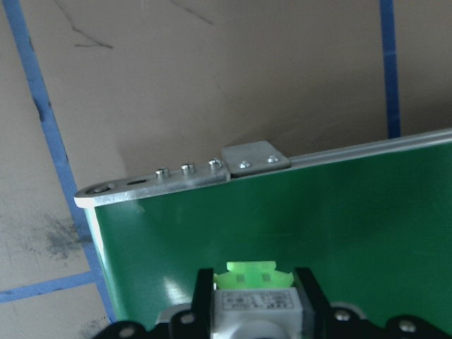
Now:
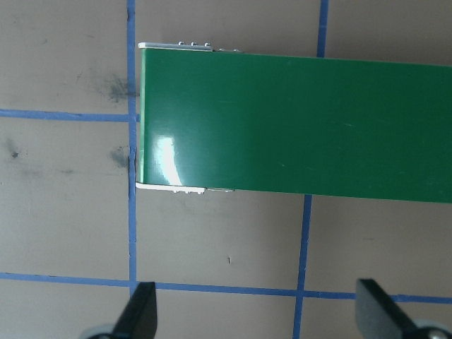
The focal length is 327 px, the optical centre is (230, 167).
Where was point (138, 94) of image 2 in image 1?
hidden
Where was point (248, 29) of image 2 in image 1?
[264, 85]
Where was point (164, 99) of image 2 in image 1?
[156, 285]
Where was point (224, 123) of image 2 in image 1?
hidden
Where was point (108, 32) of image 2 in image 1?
[11, 149]
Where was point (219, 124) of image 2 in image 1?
hidden
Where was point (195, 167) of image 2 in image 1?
out of view
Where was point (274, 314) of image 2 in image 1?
out of view
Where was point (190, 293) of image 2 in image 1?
out of view
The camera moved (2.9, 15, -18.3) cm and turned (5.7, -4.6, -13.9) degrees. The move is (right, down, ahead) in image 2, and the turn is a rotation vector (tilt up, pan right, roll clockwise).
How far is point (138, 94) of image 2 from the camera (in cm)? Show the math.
Match in image 1: hidden, so can't triangulate
Estimated depth ≈ 43.1 cm
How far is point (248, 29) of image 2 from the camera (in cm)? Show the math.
Match in image 1: (264, 85)
Lens distortion: small
Corrected for the turn = (264, 85) rotated by (-5.7, 4.6, 13.9) degrees = (305, 131)
Parallax in y = 131 - 29 = 102 px
Pixels from centre = 131 - 167 = -36 px
Depth = (focal length × move down - pixels from centre × move ahead) / parallax = (327 × 15 - (-36) × (-18.3)) / 102 = (4905 - 658.8) / 102 = 4246.2 / 102 = 41.6 cm
